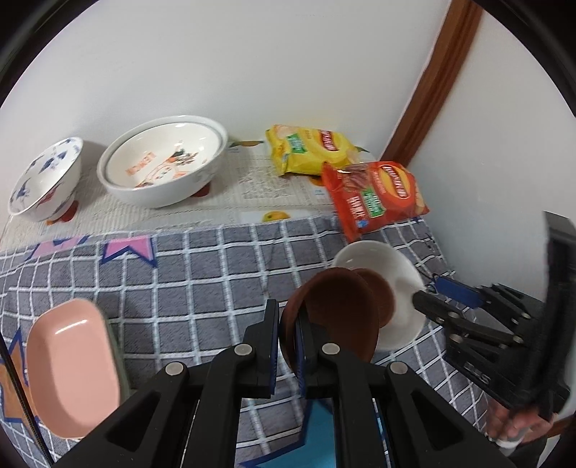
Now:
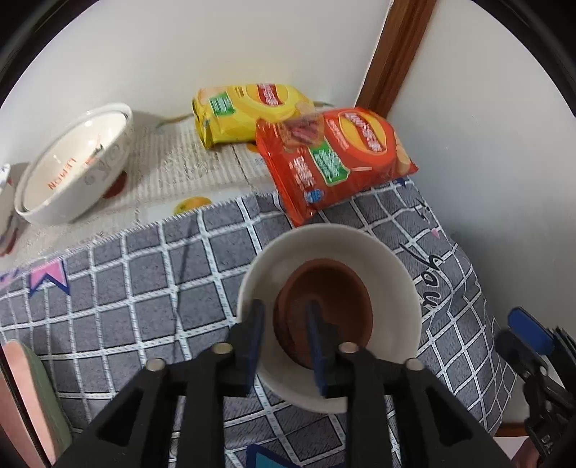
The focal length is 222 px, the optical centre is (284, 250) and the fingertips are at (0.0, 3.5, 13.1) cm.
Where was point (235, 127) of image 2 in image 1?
[305, 163]
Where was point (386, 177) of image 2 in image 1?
[406, 215]
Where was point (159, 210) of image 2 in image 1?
[250, 215]
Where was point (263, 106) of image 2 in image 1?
[324, 149]
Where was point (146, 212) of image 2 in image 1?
[239, 214]
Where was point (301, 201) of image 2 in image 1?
[354, 226]
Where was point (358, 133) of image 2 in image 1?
[392, 182]
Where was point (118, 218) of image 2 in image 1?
[211, 214]
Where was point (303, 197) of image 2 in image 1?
[355, 223]
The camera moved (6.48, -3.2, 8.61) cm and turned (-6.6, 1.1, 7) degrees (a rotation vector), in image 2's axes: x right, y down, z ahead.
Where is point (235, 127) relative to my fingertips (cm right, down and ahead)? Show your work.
In image 1: (305, 163)
Lens distortion: too large to triangulate
Depth by eye ≈ 22.7 cm
Right of the camera ≈ -5.7 cm
Down from the camera ≈ -14.4 cm
From the fingertips = (right, down, depth) − fingertips = (-5.7, -14.4, 22.7) − (0.0, 3.5, 13.1) = (-5.7, -17.9, 9.6) cm
Between the fingers? no
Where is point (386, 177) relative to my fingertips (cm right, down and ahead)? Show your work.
In image 1: (406, 215)
Lens distortion: too large to triangulate
Depth by eye ≈ 22.6 cm
Right of the camera ≈ 11.7 cm
Down from the camera ≈ -8.4 cm
From the fingertips = (right, down, depth) − fingertips = (11.7, -8.4, 22.6) − (0.0, 3.5, 13.1) = (11.7, -11.9, 9.5) cm
Between the fingers? no
